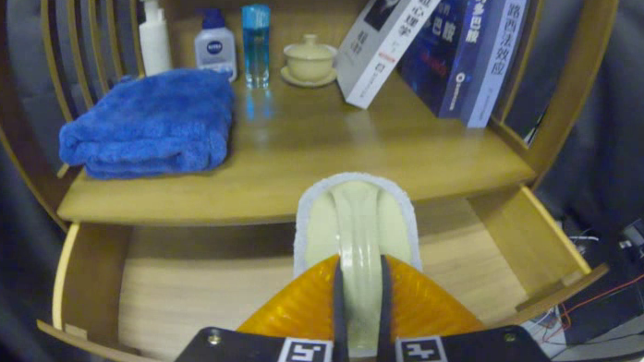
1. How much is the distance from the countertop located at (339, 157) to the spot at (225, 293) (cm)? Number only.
21.0
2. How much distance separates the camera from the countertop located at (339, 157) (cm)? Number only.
31.2
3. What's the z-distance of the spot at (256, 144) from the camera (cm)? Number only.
32.4
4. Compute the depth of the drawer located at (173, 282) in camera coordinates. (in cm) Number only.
29.8
